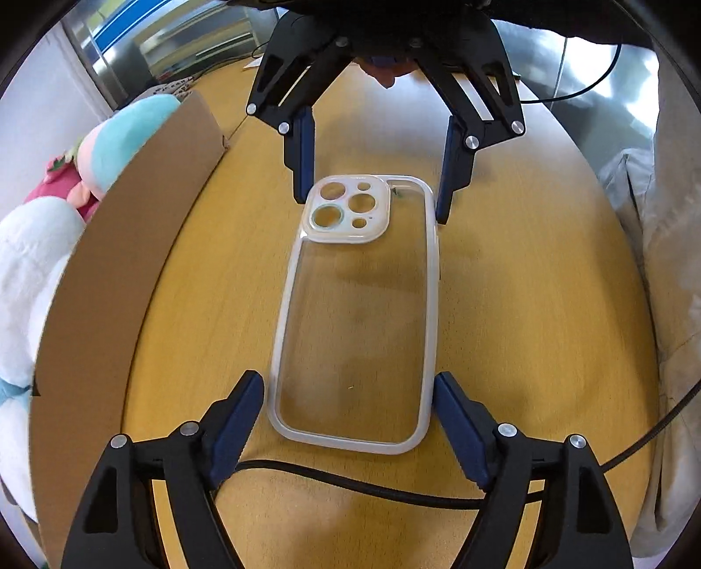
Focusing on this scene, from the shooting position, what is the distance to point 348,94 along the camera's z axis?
262 mm

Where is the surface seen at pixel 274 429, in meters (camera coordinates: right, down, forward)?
(-0.039, 0.069, 0.130)

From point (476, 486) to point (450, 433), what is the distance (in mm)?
51

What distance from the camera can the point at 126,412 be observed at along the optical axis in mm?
141

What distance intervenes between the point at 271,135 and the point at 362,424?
0.916 feet

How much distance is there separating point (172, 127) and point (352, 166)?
5.88 inches

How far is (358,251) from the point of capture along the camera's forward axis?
0.166 metres

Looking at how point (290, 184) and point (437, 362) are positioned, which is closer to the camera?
point (437, 362)

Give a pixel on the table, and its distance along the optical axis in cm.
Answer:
(526, 307), 13.7 cm

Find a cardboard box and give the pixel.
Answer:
(132, 245)

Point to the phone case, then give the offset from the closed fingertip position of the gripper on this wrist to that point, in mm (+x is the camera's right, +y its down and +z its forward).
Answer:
[355,315], offset (5, -27, 19)

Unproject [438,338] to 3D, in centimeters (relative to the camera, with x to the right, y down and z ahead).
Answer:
(4.9, 2.0, 13.9)

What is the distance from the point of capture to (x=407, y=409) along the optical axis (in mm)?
126

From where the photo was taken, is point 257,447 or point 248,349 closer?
point 257,447

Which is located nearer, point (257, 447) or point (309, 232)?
point (257, 447)

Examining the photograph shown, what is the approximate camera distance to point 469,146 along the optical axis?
124 millimetres

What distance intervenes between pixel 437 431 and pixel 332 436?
0.053 meters

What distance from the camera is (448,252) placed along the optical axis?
6.22 inches

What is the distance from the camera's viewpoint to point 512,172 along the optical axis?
0.179m

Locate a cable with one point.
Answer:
(351, 486)

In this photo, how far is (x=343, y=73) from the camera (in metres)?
0.298
